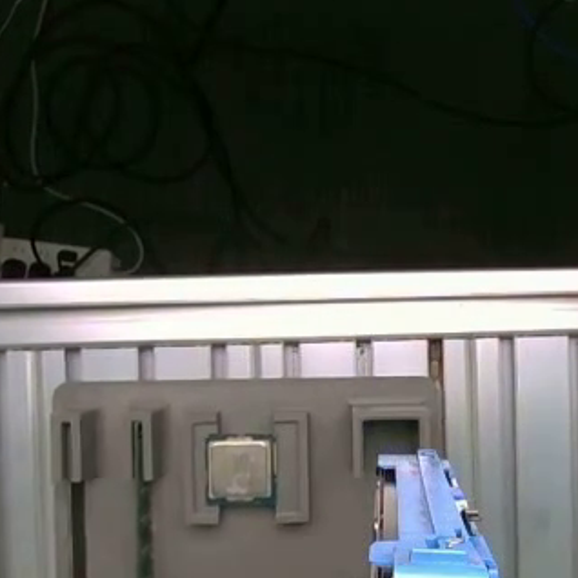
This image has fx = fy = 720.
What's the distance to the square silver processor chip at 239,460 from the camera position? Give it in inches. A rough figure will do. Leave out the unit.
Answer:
15
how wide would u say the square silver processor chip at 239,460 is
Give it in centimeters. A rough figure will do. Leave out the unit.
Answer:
4
